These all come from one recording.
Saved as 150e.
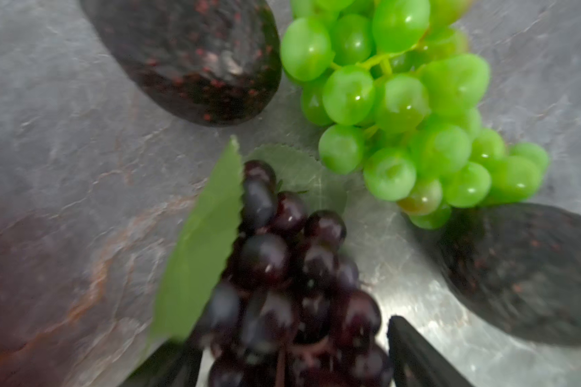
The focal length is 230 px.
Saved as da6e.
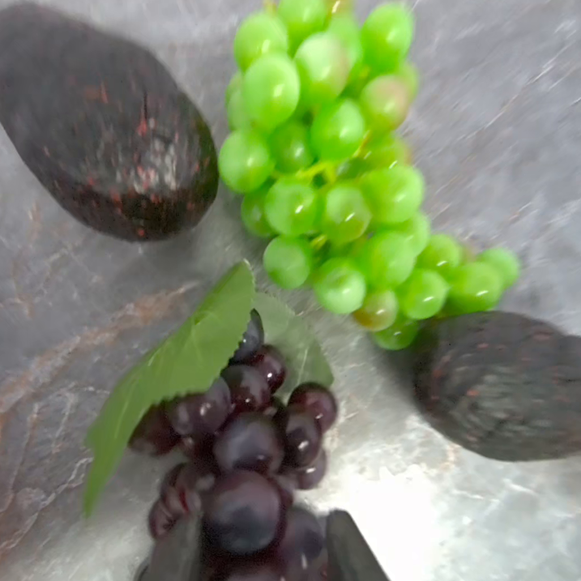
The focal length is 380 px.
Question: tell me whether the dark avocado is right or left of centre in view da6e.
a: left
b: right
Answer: a

